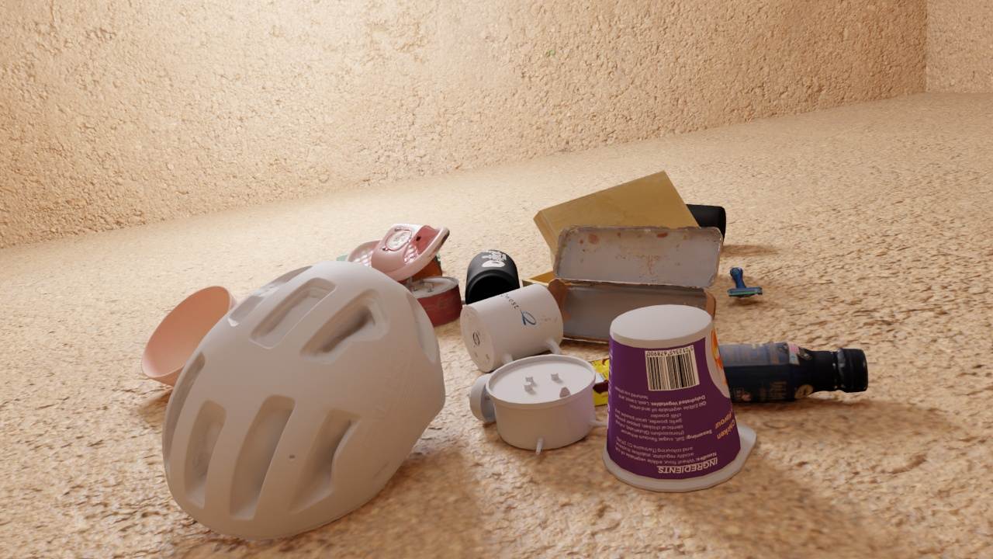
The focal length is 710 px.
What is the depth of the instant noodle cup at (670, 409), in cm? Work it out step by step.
Opposite edges: (679, 305), (679, 492)
Real span across the line of sight ≈ 15.8 cm
Span in the image = 492 − 305 = 187 px
Depth = focal length × real span ÷ span in the image = 710 × 15.8 ÷ 187 = 60.0 cm
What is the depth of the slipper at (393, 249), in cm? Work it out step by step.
Opposite edges: (347, 260), (449, 231)
Real span across the line of sight ≈ 16.7 cm
Span in the image = √((449 − 347)² + (260 − 231)²) = 106 px
Depth = focal length × real span ÷ span in the image = 710 × 16.7 ÷ 106 = 111.9 cm
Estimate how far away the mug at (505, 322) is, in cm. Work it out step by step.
Opposite edges: (463, 340), (561, 313)
Real span across the line of sight ≈ 12.2 cm
Span in the image = √((561 − 463)² + (340 − 313)²) = 102 px
Depth = focal length × real span ÷ span in the image = 710 × 12.2 ÷ 102 = 84.9 cm
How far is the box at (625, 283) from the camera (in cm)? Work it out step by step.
Opposite edges: (553, 271), (717, 271)
Real span across the line of sight ≈ 20.0 cm
Span in the image = 717 − 553 = 164 px
Depth = focal length × real span ÷ span in the image = 710 × 20.0 ÷ 164 = 86.6 cm
